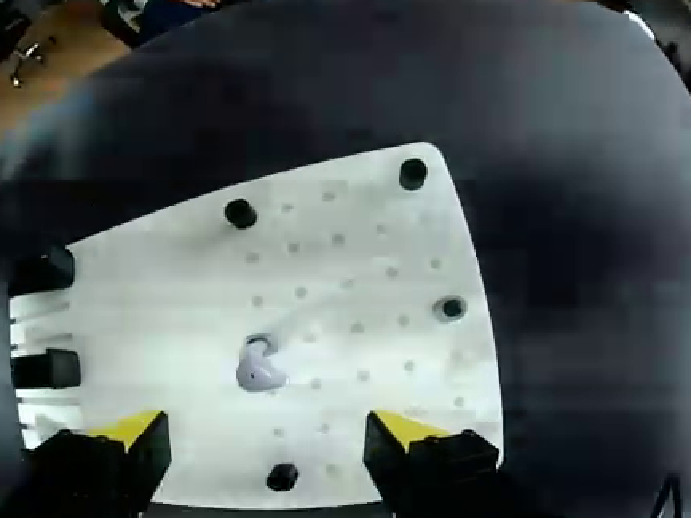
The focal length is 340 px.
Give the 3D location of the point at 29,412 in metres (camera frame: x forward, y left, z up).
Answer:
(0.134, 0.209, -0.100)

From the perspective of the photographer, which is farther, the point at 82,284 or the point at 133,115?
the point at 133,115

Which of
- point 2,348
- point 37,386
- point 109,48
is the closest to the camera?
point 37,386

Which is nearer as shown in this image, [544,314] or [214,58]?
[544,314]

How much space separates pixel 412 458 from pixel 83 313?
183 mm

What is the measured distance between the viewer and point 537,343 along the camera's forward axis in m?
0.139

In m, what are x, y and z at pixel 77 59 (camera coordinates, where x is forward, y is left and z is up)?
(1.329, 1.541, 1.342)

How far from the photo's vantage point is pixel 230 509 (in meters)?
0.126

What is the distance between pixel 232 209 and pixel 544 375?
166 mm

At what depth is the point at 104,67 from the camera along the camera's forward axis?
212 mm

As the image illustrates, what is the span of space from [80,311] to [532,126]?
28.4 centimetres

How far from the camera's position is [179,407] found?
13.4cm

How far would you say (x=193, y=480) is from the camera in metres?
0.125

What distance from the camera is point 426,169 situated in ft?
0.475

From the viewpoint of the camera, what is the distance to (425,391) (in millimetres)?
132

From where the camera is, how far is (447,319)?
13.9 centimetres

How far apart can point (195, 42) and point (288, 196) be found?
0.552ft

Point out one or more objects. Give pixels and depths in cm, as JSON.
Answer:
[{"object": "white board", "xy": [347, 244], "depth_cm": 14.9}, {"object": "loose earbud", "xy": [256, 365], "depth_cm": 10.7}]
